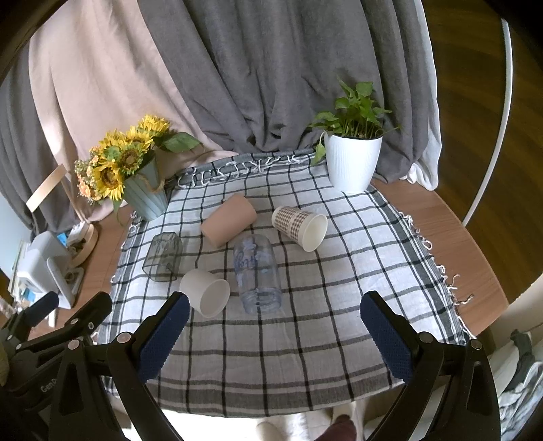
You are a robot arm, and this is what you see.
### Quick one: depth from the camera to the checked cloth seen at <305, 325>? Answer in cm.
30.1

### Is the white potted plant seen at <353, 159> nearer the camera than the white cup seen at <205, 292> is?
No.

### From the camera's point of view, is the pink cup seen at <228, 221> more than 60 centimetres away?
No.

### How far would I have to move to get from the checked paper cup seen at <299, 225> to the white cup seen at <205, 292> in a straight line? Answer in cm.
19.4

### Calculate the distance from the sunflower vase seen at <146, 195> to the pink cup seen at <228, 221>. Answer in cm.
26.5

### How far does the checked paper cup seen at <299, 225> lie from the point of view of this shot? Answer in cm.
36.7

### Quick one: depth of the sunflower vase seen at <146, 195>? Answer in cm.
47.2

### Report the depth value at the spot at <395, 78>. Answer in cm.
32.3

